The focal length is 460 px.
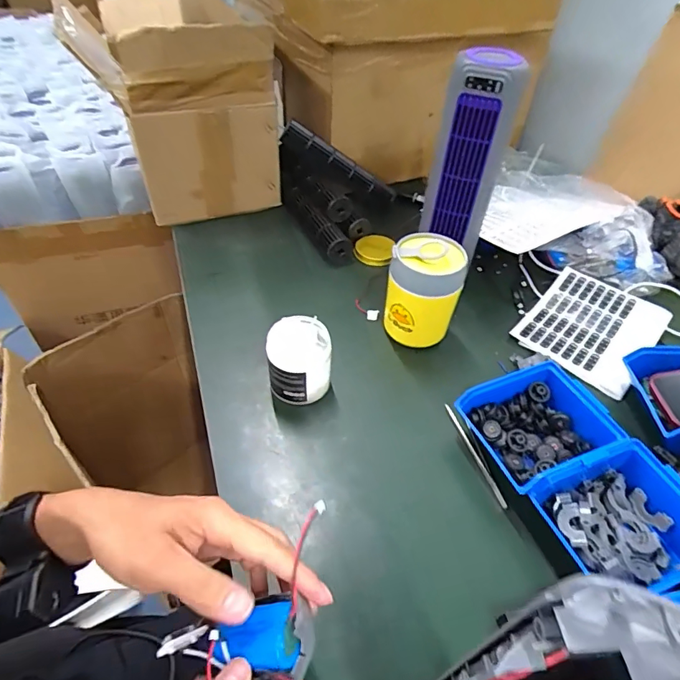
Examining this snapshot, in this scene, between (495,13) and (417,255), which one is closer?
(417,255)

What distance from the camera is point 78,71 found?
1.456 metres

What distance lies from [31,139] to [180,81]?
836mm

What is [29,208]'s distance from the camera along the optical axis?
1155 millimetres

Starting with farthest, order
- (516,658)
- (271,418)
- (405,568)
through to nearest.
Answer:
(271,418)
(405,568)
(516,658)

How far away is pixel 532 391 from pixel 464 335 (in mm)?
142

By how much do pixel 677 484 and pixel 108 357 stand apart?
1072 millimetres

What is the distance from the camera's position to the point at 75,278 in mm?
1289

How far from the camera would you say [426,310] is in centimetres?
58.1

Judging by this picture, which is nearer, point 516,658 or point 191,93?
point 516,658

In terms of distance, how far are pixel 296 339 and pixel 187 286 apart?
0.813 feet

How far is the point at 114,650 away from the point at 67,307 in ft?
3.568

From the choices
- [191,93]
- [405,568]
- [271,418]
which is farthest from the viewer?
[191,93]

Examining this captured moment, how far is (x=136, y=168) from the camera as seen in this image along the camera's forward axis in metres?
1.135

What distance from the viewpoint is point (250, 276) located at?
0.728m

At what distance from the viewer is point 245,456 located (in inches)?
19.97

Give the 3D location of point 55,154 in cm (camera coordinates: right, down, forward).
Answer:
(-72.6, -47.4, 117.4)

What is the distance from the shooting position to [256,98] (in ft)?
2.370

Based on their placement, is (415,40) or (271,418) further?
(415,40)

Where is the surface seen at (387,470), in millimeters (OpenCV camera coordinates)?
(52, 143, 506)

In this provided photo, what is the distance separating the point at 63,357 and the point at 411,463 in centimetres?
74.1

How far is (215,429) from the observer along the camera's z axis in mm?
539

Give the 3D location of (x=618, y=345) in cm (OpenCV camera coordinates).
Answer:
(39.2, 0.8, 64.8)
